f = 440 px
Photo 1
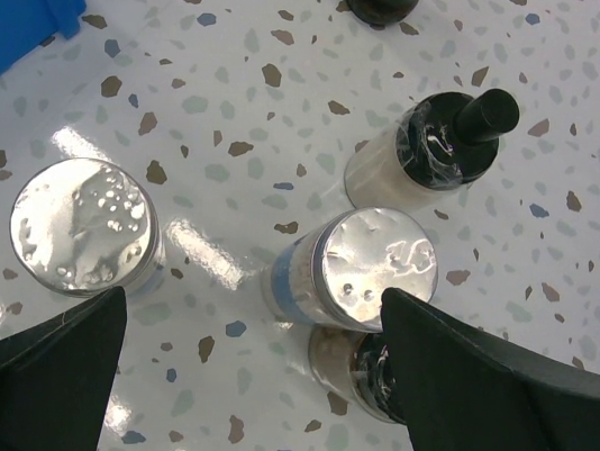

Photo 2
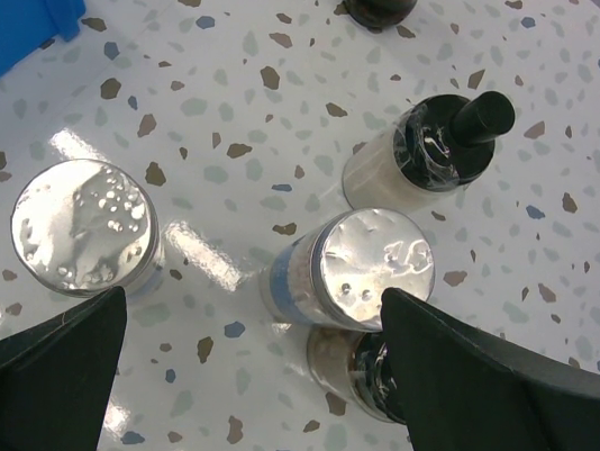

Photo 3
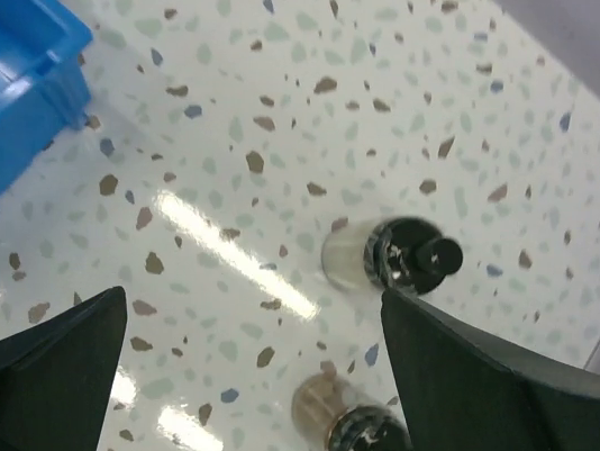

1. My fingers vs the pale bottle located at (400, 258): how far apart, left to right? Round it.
0.10m to the right
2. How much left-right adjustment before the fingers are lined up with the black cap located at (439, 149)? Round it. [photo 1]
0.11m to the right
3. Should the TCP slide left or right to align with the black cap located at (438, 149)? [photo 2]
Right
